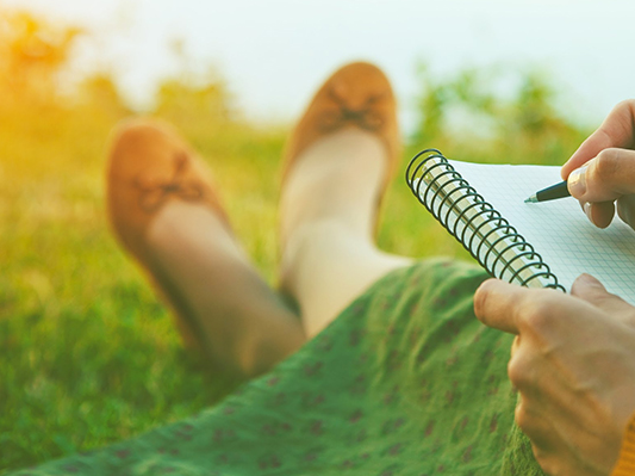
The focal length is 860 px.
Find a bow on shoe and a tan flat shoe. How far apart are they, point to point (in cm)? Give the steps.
Bow on shoe: pixel (169, 186), depth ≈ 78.0 cm
Tan flat shoe: pixel (147, 193), depth ≈ 76.0 cm
Difference in the image plane ≈ 1.6 cm
Depth difference = 78.0 − 76.0 = 2.0 cm
Total distance = √(difference in the image plane² + depth difference²) = √(1.6² + 2.0²) = 2.6 cm
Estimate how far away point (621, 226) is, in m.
0.404
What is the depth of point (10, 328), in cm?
62.5
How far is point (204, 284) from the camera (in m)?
0.681
